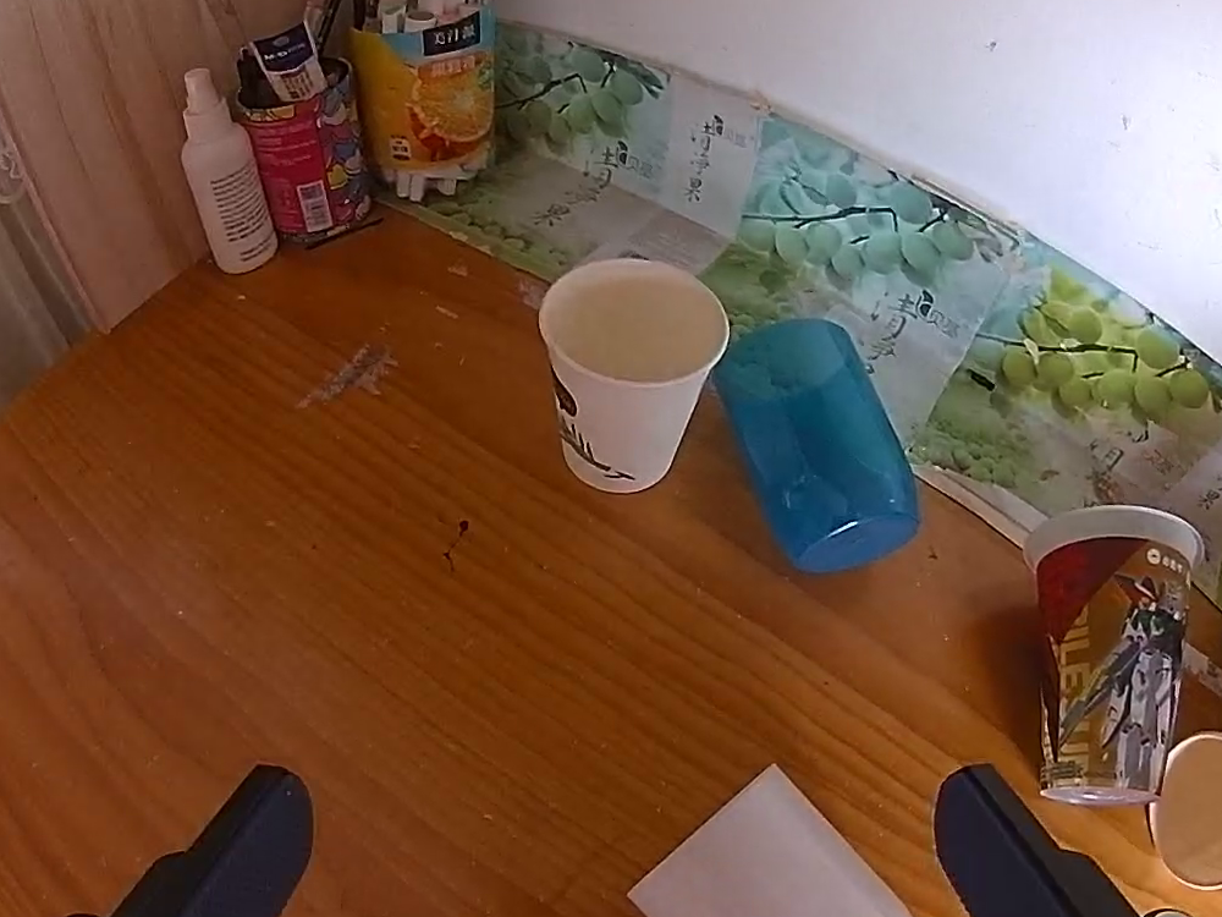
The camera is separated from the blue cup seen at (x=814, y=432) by 29.9 centimetres.
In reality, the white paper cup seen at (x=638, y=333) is 6.4 centimetres wide.
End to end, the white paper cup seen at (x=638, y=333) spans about 9.4 centimetres.
